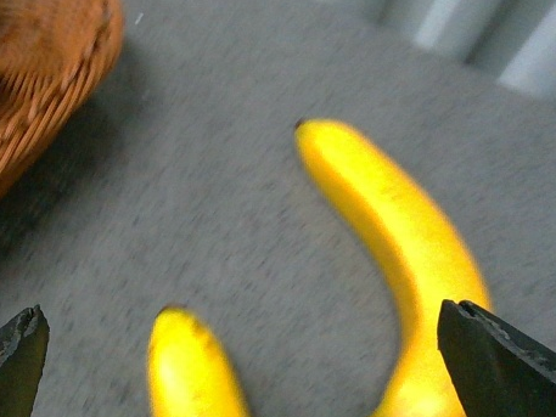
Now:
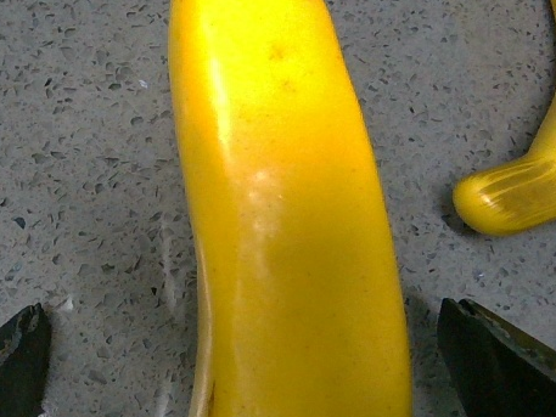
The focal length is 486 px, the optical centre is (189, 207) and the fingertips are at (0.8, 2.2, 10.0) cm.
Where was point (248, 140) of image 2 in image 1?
out of view
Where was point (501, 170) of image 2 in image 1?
out of view
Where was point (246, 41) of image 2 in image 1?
[183, 388]
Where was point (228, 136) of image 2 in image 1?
out of view
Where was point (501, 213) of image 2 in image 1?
out of view
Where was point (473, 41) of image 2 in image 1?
[343, 329]
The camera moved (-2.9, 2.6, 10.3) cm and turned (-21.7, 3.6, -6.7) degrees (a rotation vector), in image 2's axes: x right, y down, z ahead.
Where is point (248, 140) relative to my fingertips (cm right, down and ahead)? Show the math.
Match in image 1: out of view, so can't triangulate
Depth: about 8.5 cm
Right of the camera = (x - centre x) * depth / focal length = (248 - 189) * 8.5 / 486 = 1.0 cm
Down from the camera = (y - centre y) * depth / focal length = (140 - 207) * 8.5 / 486 = -1.2 cm
Offset = (right, down, depth) - fingertips = (1.0, -1.2, 8.5) - (0.8, 2.2, 10.0) = (0.2, -3.4, -1.5) cm
If I closed now, would that point be between the fingertips? no
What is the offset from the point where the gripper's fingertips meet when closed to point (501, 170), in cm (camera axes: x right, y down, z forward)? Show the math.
Match in image 1: out of view, so can't triangulate
Depth: about 11.8 cm
Right of the camera = (x - centre x) * depth / focal length = (501 - 189) * 11.8 / 486 = 7.6 cm
Down from the camera = (y - centre y) * depth / focal length = (170 - 207) * 11.8 / 486 = -0.9 cm
Offset = (right, down, depth) - fingertips = (7.6, -0.9, 11.8) - (0.8, 2.2, 10.0) = (6.8, -3.1, 1.8) cm
If I closed now, would that point be between the fingertips? no
